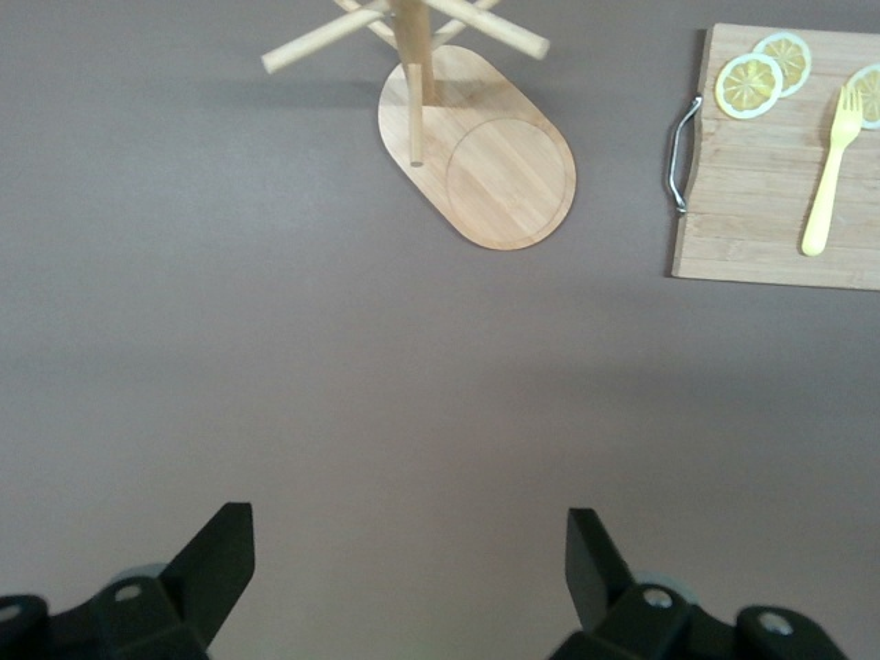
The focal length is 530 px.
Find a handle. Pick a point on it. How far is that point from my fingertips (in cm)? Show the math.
Where the fingertips would meet: pixel (410, 537), depth ≈ 16.4 cm
Handle: pixel (817, 230), depth ≈ 52.9 cm
Forward = object depth - fingertip depth = 52.9 - 16.4 = 36.5 cm
Right of the fingertips ≈ 38.4 cm
Down from the fingertips ≈ -16.8 cm
Straight-line distance = √(forward² + right² + down²) = √(36.5² + 38.4² + (-16.8)²) = 55.6 cm
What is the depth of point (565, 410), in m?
0.585
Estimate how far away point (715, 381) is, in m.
0.578
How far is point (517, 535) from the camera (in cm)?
61.3
